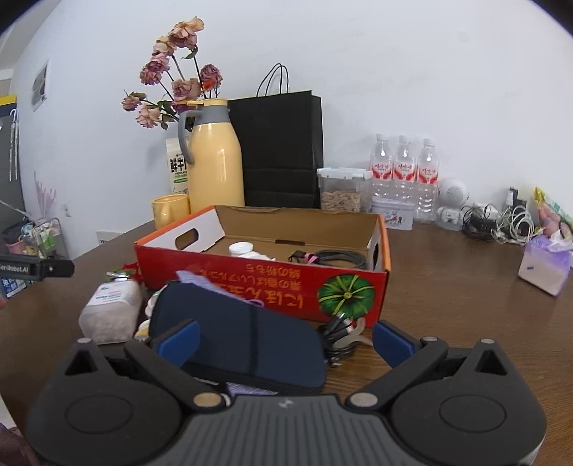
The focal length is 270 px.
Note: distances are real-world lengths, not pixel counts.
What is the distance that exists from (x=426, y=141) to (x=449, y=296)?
0.454 metres

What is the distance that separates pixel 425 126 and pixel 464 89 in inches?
6.94

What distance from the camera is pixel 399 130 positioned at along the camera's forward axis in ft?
1.993

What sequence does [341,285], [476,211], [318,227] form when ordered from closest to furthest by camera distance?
[341,285] → [318,227] → [476,211]

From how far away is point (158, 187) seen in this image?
0.944 metres

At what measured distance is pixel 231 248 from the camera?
0.448 m

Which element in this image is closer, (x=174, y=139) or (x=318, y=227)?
(x=318, y=227)

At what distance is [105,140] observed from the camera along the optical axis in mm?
957

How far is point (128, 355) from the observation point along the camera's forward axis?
74mm

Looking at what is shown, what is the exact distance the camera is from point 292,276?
27.1 cm

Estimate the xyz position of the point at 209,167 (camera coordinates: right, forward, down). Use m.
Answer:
(-0.175, 0.560, -0.206)

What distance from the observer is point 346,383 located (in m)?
0.210

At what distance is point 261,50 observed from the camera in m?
0.624

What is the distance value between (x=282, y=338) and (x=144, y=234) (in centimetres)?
54.6

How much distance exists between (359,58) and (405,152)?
0.296m

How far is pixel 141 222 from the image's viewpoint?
1050 mm

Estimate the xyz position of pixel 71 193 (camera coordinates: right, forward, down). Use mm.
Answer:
(-1319, 1200, -403)

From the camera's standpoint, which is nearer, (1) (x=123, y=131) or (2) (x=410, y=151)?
(2) (x=410, y=151)

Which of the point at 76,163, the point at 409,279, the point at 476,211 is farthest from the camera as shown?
the point at 76,163

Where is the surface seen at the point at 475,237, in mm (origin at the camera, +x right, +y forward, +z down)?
(467, 538, -53)

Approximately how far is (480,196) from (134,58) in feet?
4.498

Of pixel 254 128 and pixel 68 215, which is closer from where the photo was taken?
pixel 254 128

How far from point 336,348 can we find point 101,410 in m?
0.217
